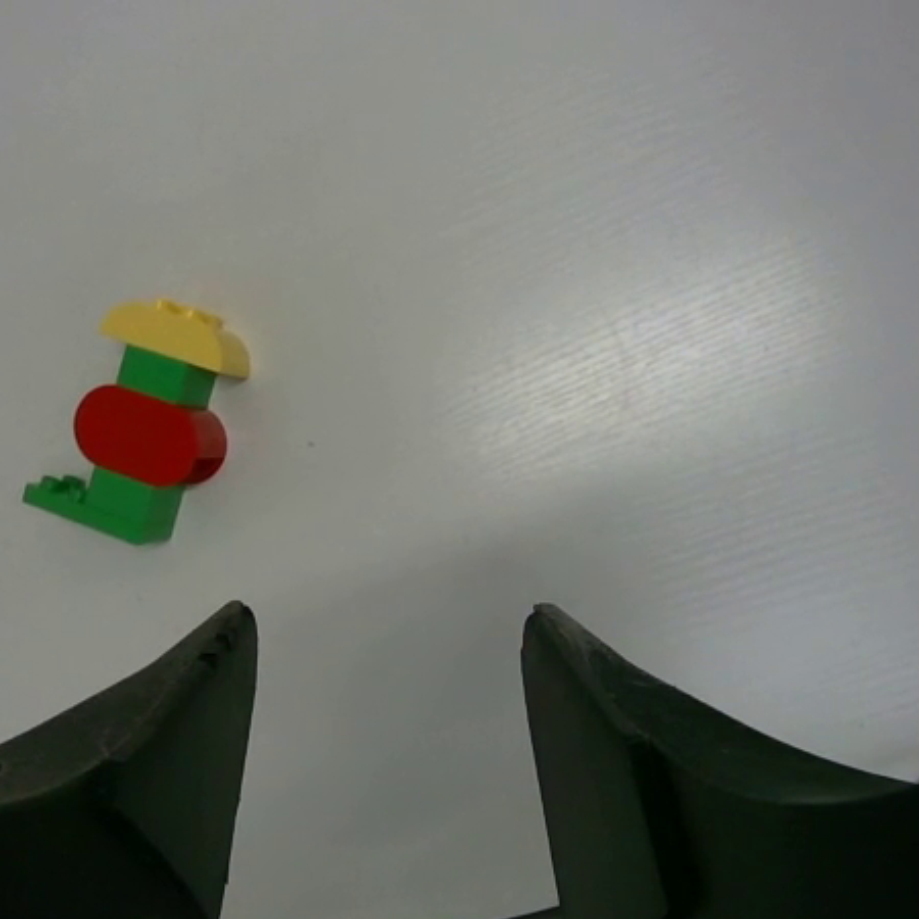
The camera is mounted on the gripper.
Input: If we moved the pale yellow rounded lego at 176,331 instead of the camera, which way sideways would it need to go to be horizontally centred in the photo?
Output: right
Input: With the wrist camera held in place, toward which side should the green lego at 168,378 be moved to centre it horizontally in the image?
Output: right
